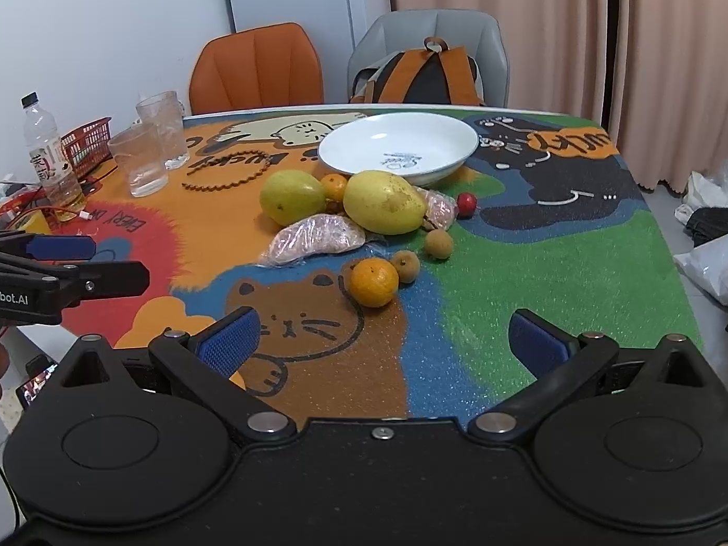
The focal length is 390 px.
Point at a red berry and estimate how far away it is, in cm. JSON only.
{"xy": [465, 201], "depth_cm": 39.8}
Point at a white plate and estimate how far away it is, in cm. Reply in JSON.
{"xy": [419, 147], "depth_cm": 54.3}
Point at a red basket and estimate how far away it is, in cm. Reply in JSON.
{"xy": [86, 144], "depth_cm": 68.0}
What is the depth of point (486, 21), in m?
0.950
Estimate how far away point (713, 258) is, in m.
1.094
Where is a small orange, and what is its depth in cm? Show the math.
Location: (372, 281)
Edges: (348, 282), (398, 282)
Size in pixels = 398 − 348 = 50 px
True size ≈ 3.9 cm
Distance = focal length × true size ÷ size in pixels = 390 × 3.9 ÷ 50 = 30.4 cm
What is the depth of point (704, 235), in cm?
131.1
